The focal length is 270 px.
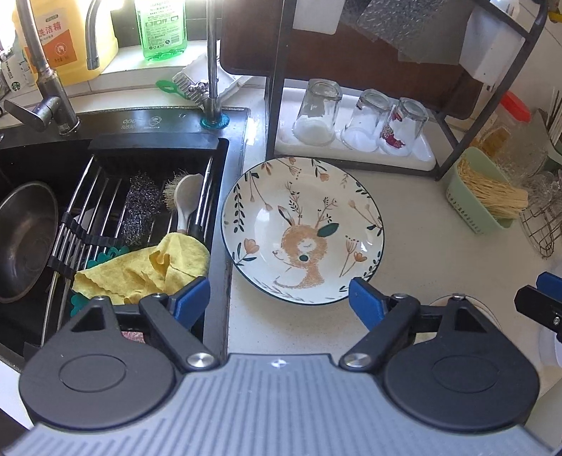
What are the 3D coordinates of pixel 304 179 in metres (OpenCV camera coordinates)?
(0.030, -0.061, 0.334)

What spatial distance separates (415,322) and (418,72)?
371mm

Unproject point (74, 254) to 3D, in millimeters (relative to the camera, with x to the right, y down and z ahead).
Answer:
(-313, 44, 315)

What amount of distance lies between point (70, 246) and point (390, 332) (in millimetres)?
415

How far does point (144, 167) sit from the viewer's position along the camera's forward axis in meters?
0.376

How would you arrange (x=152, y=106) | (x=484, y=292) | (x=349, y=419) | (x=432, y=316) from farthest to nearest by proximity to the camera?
(x=152, y=106) → (x=484, y=292) → (x=432, y=316) → (x=349, y=419)

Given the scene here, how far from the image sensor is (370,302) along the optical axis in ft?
0.361

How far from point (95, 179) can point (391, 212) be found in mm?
462

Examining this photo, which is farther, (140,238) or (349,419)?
(140,238)

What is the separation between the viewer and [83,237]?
1.100 ft

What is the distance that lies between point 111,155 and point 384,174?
42.6 cm

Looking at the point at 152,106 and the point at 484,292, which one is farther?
the point at 152,106

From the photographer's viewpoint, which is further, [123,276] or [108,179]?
[108,179]

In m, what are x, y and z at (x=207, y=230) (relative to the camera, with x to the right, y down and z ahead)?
(-0.091, 0.003, 0.322)

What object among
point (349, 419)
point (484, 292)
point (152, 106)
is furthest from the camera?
point (152, 106)

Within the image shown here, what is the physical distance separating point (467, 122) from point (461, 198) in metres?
0.258

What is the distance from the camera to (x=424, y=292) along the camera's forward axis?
0.292 metres

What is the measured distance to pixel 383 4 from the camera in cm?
16.5

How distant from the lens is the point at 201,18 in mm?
384

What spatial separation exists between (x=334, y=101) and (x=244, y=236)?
214 mm

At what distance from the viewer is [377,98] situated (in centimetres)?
32.5

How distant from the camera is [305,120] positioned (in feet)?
1.184

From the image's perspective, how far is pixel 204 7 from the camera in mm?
365
